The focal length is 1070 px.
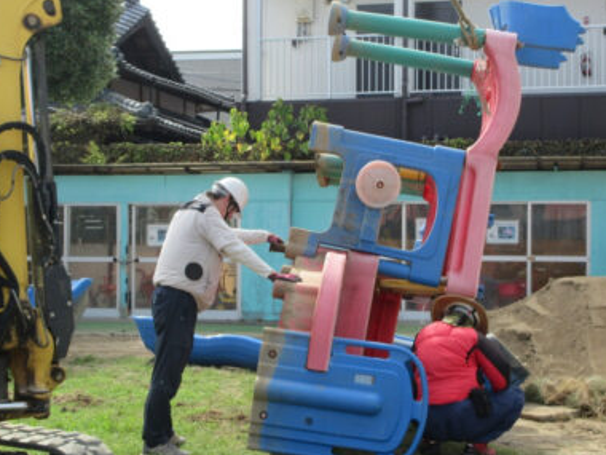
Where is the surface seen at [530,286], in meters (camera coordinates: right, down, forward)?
(3.76, 0.98, 17.68)

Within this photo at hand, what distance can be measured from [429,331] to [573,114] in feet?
44.3

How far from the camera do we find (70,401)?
9.72 m

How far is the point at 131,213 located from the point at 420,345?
12370 millimetres

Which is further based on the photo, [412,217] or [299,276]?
[412,217]

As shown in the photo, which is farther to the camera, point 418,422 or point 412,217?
point 412,217

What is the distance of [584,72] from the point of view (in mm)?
21209

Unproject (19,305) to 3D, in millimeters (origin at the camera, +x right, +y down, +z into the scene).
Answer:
(-1555, 429, 5857)

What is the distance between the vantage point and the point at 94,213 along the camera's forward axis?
19447 mm

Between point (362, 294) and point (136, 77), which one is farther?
point (136, 77)

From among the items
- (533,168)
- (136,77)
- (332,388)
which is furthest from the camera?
(136,77)

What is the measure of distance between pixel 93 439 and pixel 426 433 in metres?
2.60

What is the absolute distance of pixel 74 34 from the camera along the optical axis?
685 inches

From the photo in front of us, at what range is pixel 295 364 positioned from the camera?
7.20m

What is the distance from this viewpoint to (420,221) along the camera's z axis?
18159 millimetres

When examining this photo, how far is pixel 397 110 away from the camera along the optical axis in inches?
826

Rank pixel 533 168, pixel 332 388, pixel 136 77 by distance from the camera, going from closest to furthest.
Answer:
pixel 332 388
pixel 533 168
pixel 136 77

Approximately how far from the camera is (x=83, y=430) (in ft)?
26.9

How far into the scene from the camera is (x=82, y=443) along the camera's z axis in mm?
5745

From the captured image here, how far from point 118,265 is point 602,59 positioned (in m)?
10.2

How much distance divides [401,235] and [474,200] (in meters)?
10.4

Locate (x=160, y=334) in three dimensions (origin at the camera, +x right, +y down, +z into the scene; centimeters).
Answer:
(-99, 74, 736)

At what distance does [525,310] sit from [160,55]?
70.3 feet
